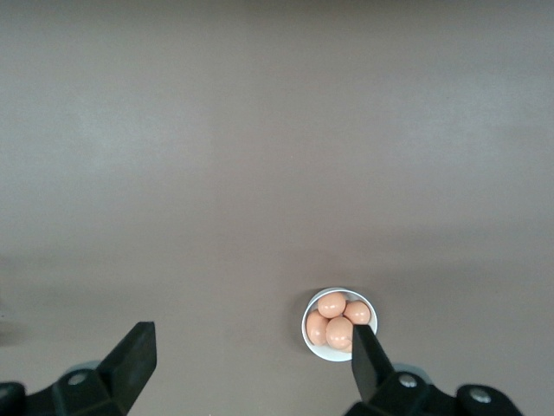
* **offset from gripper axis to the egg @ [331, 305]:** right 0.095 m; down 0.127 m
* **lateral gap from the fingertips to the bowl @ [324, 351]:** right 0.085 m
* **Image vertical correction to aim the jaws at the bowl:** down
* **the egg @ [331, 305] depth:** 0.513 m
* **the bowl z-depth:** 0.525 m
